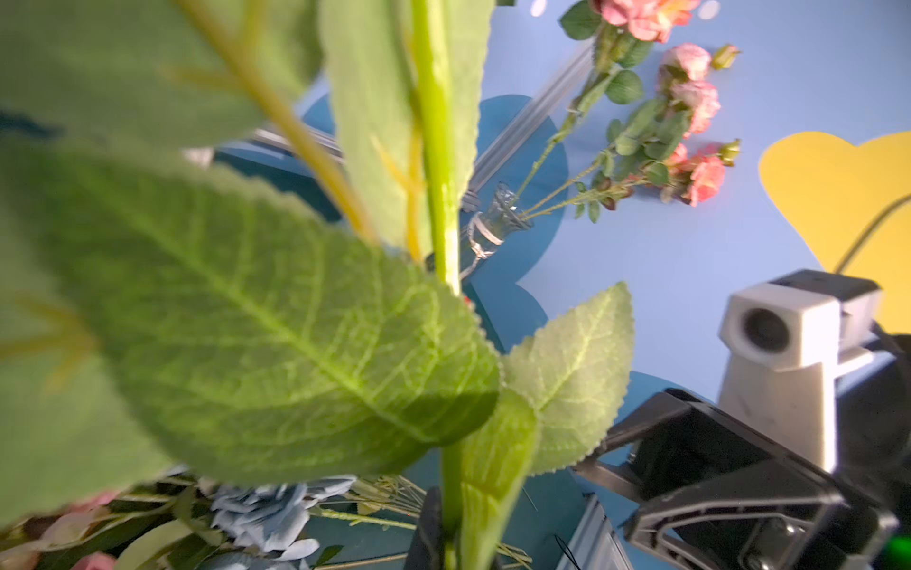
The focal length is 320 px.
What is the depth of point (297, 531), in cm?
21.9
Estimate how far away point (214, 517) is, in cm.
21.7
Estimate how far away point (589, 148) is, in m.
0.630
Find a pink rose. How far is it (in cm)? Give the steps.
Location: (688, 56)
Opposite edges: (671, 49), (708, 71)
Size in the image = √((708 − 671)² + (71 − 49)²) = 43 px
Actual size ≈ 6.3 cm
Depth = focal length × actual size / size in the image = 320 × 6.3 / 43 = 46.9 cm
